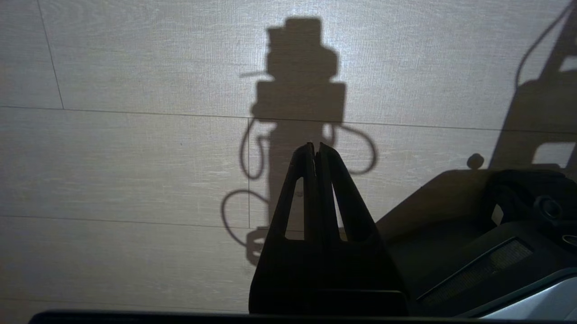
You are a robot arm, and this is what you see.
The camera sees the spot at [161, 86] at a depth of 17.1in.
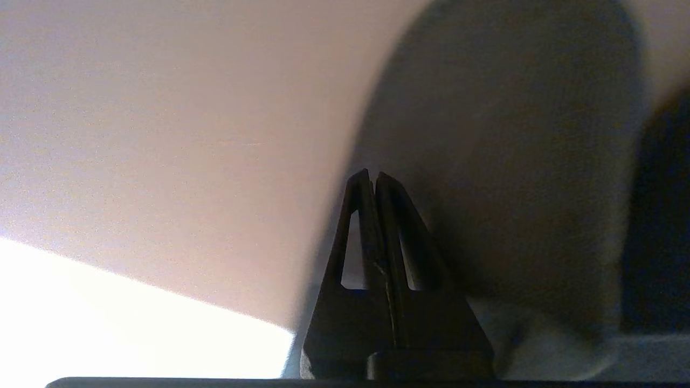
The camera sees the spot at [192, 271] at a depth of 6.3in.
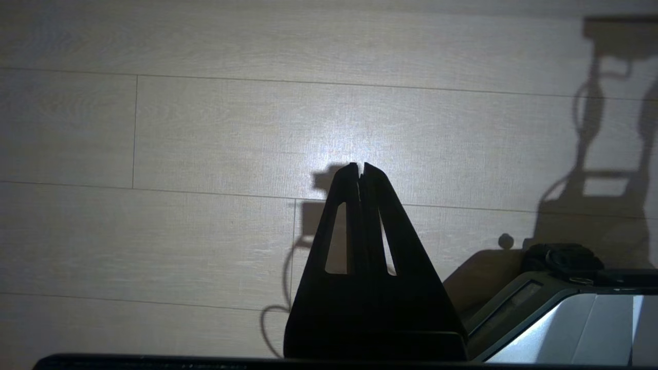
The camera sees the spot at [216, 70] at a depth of 22.6in.
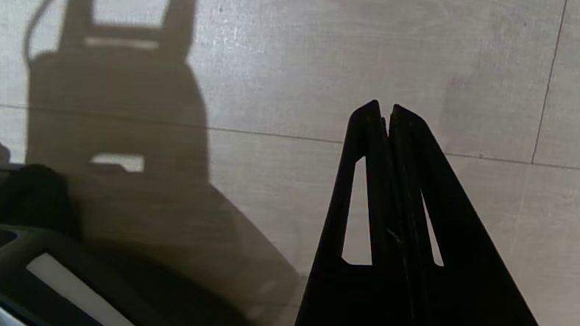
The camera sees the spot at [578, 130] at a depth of 18.5in.
